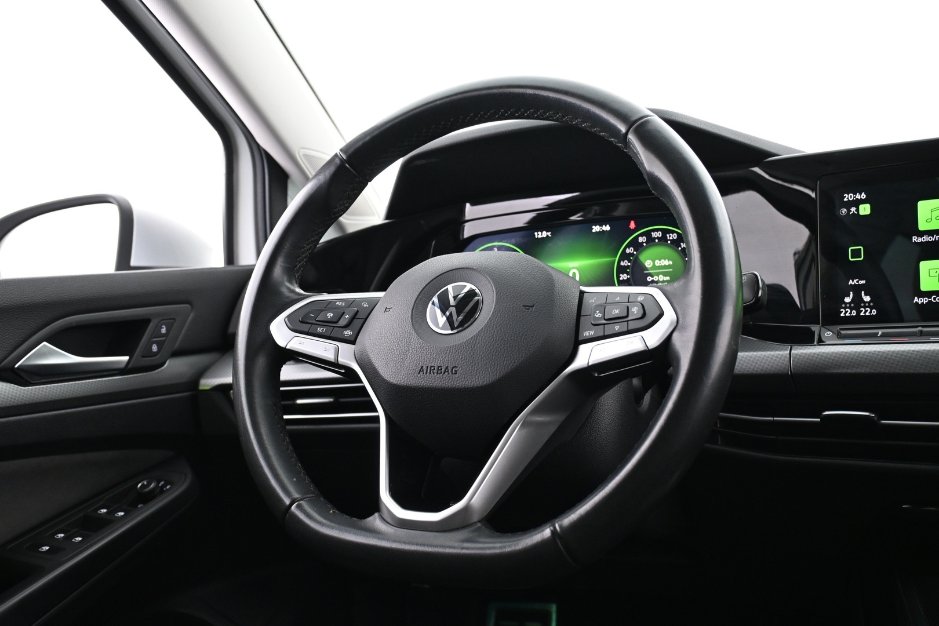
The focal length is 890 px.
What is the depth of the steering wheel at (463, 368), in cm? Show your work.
Edge pixels: (236, 330), (739, 330)
Real size ≈ 35.2 cm
Size in the image = 739 - 236 = 503 px
Distance from the camera = focal length × real size / size in the image = 890 × 35.2 / 503 = 62.3 cm
